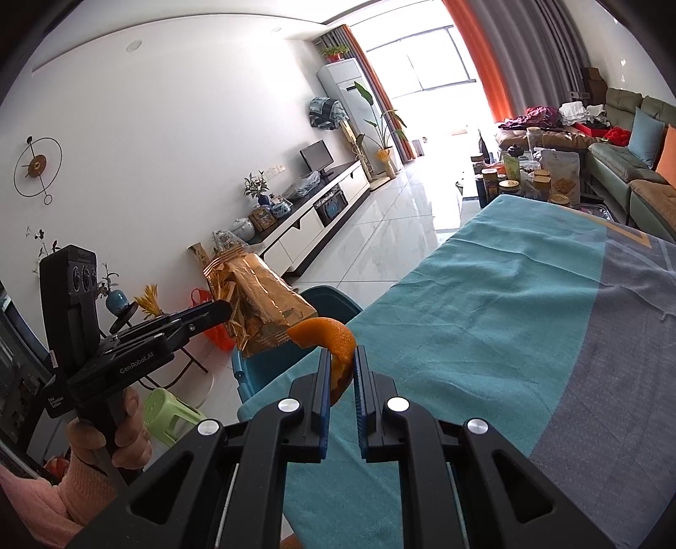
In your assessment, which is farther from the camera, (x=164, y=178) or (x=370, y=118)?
(x=370, y=118)

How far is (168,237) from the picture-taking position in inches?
56.93

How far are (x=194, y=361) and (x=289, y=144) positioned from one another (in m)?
2.149

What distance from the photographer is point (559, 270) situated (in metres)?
0.178

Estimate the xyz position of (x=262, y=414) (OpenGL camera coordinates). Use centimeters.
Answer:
(-2.4, -3.8, -7.2)

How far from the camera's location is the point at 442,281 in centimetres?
24.0

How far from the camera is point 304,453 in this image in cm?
6.5

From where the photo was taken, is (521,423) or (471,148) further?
(471,148)

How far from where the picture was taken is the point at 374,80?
2.583 metres

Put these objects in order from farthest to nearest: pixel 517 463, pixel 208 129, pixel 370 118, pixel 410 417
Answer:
pixel 370 118 > pixel 208 129 > pixel 410 417 > pixel 517 463

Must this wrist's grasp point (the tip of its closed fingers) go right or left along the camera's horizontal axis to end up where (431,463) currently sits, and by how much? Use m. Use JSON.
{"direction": "right", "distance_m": 0.022}

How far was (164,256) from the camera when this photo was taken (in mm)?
1426

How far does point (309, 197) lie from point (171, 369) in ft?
5.690

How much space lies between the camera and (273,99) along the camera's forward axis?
205.8cm

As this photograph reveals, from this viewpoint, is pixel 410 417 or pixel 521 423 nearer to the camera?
pixel 410 417

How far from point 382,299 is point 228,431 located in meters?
0.208

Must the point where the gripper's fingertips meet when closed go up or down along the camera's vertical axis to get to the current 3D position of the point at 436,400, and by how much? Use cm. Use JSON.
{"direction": "down", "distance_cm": 3.7}

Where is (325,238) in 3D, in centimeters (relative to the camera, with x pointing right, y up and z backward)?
(-12.6, 46.5, -222.0)

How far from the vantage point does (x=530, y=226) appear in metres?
0.238

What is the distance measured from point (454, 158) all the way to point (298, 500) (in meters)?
3.564

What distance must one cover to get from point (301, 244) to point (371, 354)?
183.0cm

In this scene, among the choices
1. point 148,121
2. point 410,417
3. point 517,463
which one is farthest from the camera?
point 148,121

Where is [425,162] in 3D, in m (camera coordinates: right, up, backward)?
(1.137, 1.733, -3.031)

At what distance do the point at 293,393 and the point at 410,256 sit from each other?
1.611 m

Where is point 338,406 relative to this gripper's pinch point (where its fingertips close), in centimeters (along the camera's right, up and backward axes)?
(-0.3, -5.1, -5.6)

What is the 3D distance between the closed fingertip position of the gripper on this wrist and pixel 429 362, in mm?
85

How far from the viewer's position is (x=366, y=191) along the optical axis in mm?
2773
